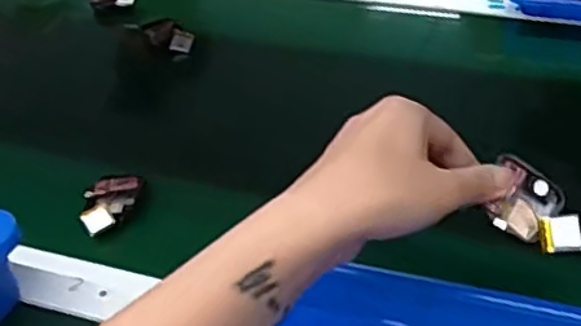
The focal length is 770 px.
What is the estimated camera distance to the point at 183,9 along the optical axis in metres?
1.42

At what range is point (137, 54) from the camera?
4.485 feet

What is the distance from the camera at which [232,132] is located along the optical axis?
1.61 meters

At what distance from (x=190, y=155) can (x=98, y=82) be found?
25.9 centimetres

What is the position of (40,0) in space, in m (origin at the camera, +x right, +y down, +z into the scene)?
(-0.387, -0.255, 1.246)

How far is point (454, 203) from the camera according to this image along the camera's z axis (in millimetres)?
359

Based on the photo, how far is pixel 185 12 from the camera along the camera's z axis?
1.43 meters

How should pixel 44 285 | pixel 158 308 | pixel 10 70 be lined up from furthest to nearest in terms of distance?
pixel 10 70 > pixel 44 285 > pixel 158 308

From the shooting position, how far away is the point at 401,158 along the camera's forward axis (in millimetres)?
347

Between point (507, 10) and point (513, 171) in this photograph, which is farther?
point (507, 10)

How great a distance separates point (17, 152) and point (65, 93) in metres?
0.13

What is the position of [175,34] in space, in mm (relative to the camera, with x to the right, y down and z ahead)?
(-112, -127, 767)

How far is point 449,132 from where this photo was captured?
396 millimetres

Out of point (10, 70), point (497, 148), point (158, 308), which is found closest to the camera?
point (158, 308)

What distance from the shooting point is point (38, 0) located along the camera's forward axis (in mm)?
1245

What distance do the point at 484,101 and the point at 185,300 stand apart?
61.2 cm

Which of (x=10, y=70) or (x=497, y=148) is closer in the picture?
(x=497, y=148)

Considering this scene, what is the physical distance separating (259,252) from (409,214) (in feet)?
0.25

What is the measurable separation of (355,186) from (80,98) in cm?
114.1

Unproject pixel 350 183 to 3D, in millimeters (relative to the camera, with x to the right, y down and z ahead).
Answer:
(26, 9, 331)

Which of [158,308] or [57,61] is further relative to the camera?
[57,61]

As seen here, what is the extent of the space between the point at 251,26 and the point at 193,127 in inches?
8.99

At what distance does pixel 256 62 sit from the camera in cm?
157.7
